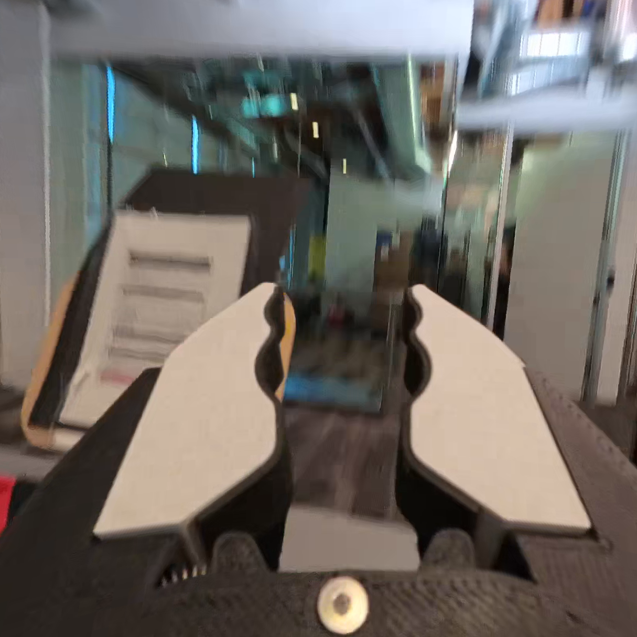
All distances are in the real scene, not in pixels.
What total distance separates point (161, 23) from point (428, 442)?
11.942ft

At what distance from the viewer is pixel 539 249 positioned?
4.097 meters

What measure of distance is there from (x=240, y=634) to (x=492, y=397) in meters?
0.059

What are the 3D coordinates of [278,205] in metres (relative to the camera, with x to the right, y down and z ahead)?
(-0.056, -0.166, 0.621)

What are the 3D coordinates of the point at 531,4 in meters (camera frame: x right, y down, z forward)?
(1.208, -1.767, 2.263)

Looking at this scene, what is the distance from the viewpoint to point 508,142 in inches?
141.28

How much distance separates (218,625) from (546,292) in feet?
15.149

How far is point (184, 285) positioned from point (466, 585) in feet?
1.823

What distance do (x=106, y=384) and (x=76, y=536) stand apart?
55.1 centimetres

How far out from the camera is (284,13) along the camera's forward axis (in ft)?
8.853

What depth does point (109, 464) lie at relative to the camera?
0.075 metres

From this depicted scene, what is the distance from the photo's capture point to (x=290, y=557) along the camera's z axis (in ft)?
1.824

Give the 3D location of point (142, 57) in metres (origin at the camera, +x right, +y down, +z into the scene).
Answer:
(-1.218, -1.825, 3.029)

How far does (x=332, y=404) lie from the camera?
3266 mm

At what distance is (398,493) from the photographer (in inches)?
3.04

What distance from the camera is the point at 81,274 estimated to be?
609mm

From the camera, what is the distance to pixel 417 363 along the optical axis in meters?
0.099
